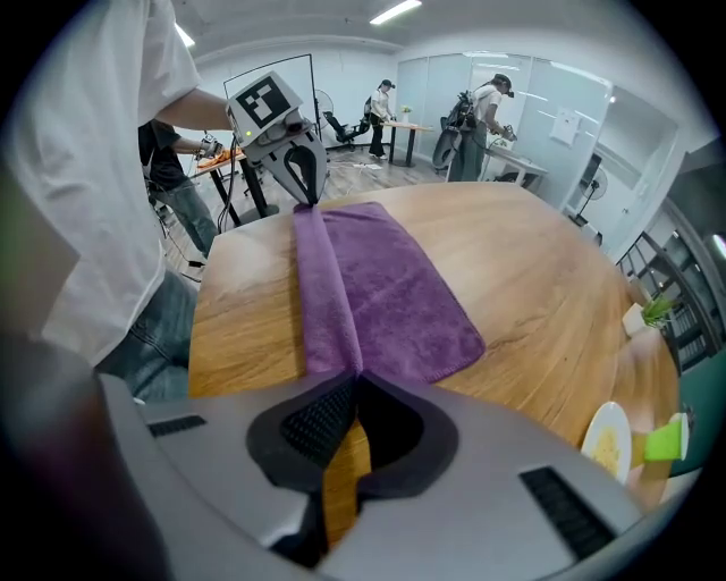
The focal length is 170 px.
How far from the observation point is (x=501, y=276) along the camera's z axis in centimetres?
19.1

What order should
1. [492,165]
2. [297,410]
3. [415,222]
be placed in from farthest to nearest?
1. [492,165]
2. [415,222]
3. [297,410]

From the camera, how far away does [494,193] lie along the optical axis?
0.379 metres

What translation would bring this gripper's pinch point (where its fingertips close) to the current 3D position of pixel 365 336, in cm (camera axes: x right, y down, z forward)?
(1.1, -0.8, 4.2)

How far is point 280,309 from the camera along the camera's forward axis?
0.170 m

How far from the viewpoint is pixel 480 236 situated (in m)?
0.244

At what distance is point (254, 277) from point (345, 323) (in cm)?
14.5

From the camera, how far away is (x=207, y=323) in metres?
0.158

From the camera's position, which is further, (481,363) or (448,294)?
(448,294)

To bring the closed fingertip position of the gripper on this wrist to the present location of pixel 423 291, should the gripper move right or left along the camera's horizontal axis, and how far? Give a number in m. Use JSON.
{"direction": "right", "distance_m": 0.075}

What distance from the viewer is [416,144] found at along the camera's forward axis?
3158 millimetres

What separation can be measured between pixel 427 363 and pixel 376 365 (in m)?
0.044

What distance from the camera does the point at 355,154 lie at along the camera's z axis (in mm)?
3421

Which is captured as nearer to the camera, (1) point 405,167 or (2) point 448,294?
(2) point 448,294

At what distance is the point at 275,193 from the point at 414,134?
8.843 feet

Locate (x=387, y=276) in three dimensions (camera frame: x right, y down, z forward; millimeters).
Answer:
(30, -11, 192)

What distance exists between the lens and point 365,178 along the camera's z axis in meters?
2.416

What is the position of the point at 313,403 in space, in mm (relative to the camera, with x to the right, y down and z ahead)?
(-22, 53, 67)

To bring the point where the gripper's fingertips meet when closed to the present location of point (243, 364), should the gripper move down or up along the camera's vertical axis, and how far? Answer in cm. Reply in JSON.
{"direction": "down", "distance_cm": 2.1}

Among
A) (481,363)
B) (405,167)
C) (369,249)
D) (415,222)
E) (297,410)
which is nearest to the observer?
(297,410)

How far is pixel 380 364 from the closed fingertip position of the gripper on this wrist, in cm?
3.7

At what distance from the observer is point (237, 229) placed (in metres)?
0.277

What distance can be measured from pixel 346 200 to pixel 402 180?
8.557 ft

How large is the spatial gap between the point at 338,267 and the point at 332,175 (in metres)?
3.040

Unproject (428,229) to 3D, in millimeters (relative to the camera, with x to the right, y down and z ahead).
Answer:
(106, -89, 252)

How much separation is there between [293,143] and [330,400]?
12.34 inches

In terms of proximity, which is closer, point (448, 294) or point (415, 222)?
point (448, 294)
